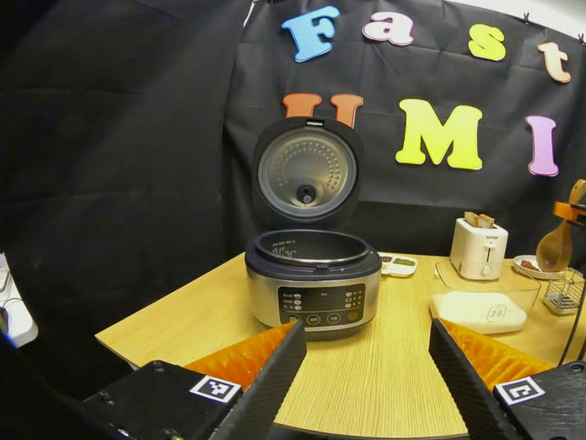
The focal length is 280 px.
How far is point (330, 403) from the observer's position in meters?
0.257

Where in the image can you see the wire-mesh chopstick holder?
(566, 293)

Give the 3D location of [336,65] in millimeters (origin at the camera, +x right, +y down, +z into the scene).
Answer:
(127, -713, 927)

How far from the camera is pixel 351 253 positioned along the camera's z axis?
45.9 cm

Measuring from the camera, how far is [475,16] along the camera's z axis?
0.687 meters

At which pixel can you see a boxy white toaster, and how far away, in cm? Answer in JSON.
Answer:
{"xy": [479, 248], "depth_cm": 56.6}

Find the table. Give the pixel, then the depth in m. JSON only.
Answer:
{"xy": [363, 382], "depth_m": 0.291}

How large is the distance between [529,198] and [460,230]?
41.0 centimetres

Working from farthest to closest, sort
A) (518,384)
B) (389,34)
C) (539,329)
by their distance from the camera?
(389,34)
(539,329)
(518,384)

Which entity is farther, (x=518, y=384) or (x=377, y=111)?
(x=377, y=111)

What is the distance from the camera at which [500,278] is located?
0.576 m

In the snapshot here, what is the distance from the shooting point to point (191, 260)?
1015 mm

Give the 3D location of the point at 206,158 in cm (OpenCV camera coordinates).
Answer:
(-36.0, -26.3, 101.4)

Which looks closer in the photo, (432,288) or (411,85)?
(432,288)

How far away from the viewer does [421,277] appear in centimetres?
64.8

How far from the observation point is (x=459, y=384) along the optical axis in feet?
0.275

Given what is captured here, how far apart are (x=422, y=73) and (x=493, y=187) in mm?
596

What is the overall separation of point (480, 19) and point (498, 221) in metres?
1.116

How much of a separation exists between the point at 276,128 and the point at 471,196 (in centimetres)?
78.7

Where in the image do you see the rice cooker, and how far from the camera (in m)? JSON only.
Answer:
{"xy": [313, 285], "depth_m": 0.349}

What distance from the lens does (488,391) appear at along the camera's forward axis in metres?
0.060
